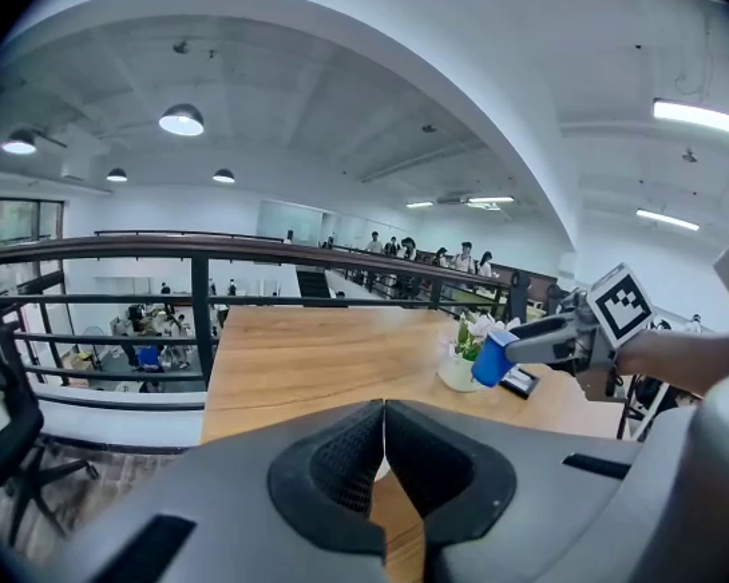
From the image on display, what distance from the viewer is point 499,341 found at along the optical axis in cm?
23.4

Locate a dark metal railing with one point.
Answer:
(114,244)

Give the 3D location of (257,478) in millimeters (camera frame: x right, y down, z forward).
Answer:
(-32, 52, 41)

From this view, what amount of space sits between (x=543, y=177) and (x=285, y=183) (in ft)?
18.342

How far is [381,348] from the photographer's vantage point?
1.861 feet

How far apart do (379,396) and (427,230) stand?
251.43 inches

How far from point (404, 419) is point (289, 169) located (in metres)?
6.278

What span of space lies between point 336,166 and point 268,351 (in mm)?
6331

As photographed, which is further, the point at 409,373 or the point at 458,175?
the point at 458,175

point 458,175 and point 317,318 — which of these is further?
point 458,175

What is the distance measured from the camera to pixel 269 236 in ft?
17.683

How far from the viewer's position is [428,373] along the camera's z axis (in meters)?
0.468

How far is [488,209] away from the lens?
15.600 feet

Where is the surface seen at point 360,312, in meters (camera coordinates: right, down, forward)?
(-0.018, 0.088, 0.856)

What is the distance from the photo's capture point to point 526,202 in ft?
13.866

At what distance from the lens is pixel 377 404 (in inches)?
3.87

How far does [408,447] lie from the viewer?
3.07 inches

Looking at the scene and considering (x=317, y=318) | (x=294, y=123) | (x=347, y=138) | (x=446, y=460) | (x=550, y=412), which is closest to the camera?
(x=446, y=460)
